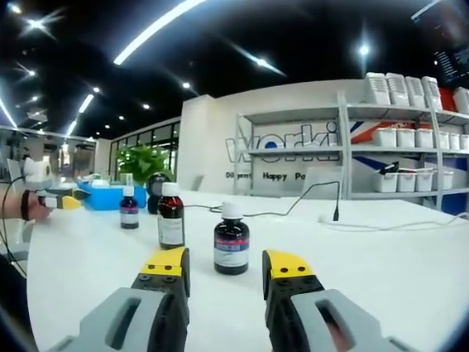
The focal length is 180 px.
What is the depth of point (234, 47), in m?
2.359
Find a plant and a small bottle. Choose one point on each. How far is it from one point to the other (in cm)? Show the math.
Plant: pixel (143, 161), depth: about 84.2 cm
Small bottle: pixel (231, 232), depth: about 20.3 cm
Gap across the image: about 48.2 cm
Depth gap = 84.2 - 20.3 = 63.9 cm
Total distance = sqrt(gap across the image^2 + depth gap^2) = sqrt(48.2^2 + 63.9^2) = 80.0 cm
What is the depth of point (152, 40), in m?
2.021
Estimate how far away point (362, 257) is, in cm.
19.4
